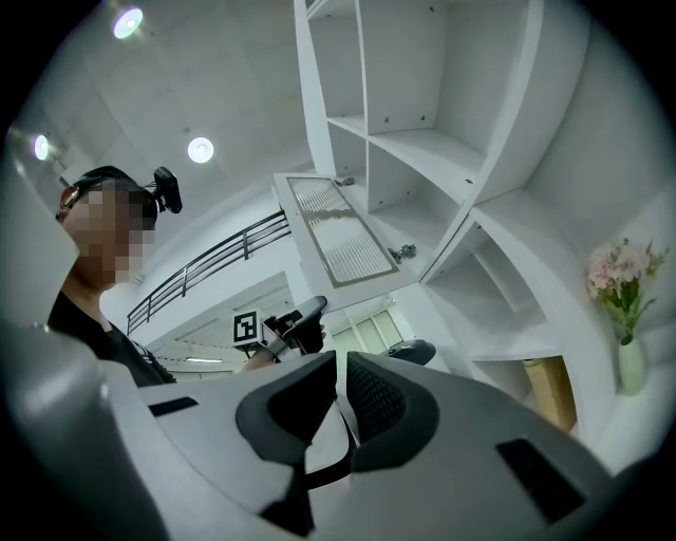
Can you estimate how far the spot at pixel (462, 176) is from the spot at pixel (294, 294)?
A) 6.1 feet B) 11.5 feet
A
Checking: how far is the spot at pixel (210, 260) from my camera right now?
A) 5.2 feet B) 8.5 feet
B
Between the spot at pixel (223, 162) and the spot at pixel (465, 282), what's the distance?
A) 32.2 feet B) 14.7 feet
B
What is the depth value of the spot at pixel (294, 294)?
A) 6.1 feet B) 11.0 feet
A
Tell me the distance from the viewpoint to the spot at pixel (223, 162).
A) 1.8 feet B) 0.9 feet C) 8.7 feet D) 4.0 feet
C
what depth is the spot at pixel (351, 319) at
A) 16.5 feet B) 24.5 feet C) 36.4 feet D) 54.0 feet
A
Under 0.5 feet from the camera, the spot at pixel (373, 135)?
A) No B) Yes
A
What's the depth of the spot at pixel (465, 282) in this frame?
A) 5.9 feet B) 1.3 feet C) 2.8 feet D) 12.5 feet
B
